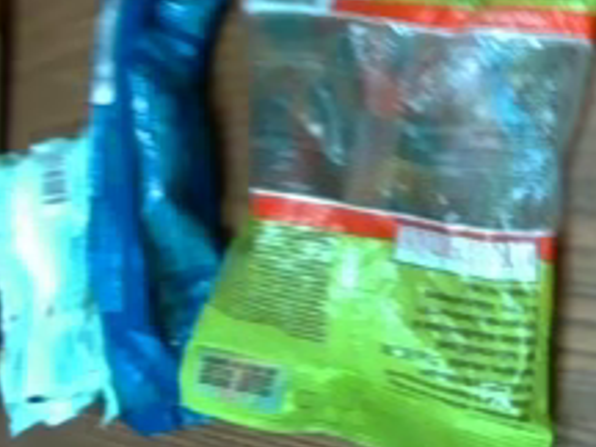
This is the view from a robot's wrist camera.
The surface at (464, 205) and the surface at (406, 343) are 0.048 metres apart.
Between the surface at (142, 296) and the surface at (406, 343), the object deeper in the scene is the surface at (142, 296).
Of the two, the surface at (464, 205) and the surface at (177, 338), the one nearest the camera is the surface at (464, 205).
